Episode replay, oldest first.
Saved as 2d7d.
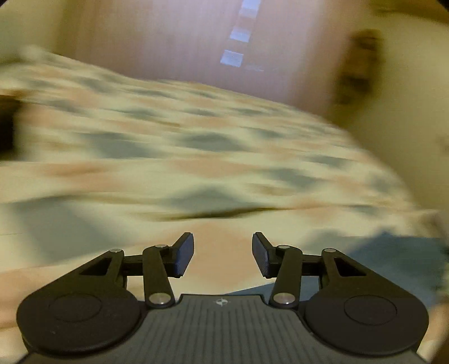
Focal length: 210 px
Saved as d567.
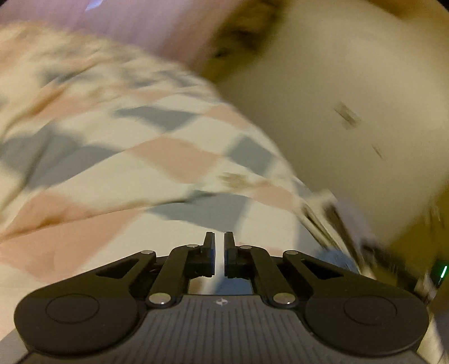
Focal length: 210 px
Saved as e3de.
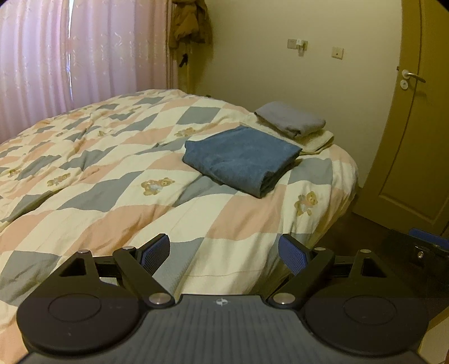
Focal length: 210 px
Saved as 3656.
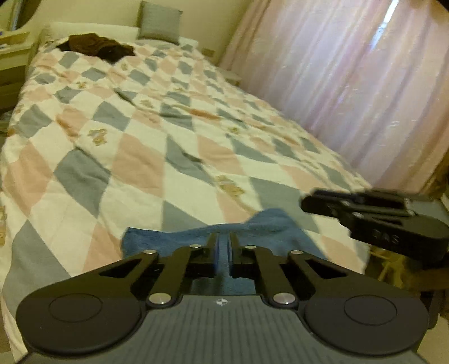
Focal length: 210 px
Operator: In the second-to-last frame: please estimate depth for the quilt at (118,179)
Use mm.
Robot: 461 millimeters
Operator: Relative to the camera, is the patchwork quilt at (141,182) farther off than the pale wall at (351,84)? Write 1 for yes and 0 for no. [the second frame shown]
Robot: 0
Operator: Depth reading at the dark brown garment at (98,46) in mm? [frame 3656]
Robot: 795 millimeters
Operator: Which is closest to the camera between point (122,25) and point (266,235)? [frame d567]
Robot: point (266,235)
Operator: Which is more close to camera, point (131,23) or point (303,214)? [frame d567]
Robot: point (303,214)
